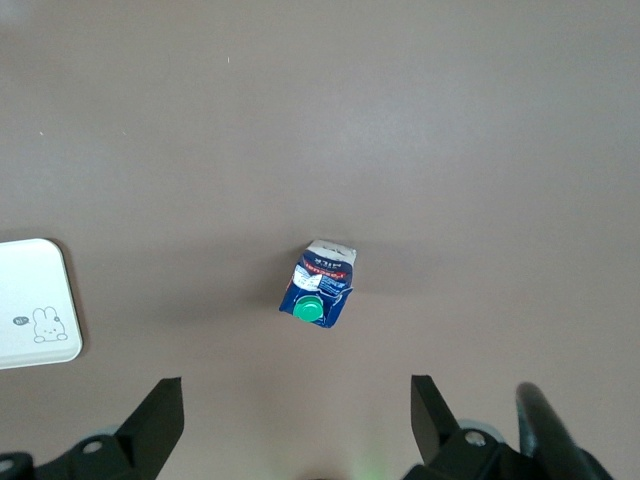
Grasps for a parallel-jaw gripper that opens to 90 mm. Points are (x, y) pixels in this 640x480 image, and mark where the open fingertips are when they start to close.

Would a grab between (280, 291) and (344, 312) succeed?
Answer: Yes

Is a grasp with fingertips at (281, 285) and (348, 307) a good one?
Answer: Yes

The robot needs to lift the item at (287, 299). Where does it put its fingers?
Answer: [[284, 277], [351, 302]]

